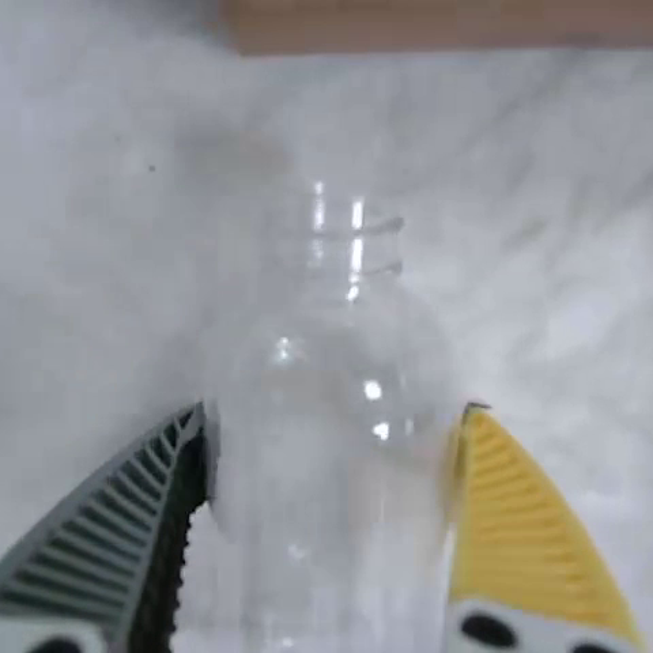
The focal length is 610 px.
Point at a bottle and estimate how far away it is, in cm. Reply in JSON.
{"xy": [332, 404], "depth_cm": 11.8}
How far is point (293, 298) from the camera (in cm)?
11.6
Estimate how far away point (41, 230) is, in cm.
11.8
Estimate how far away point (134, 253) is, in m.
0.12
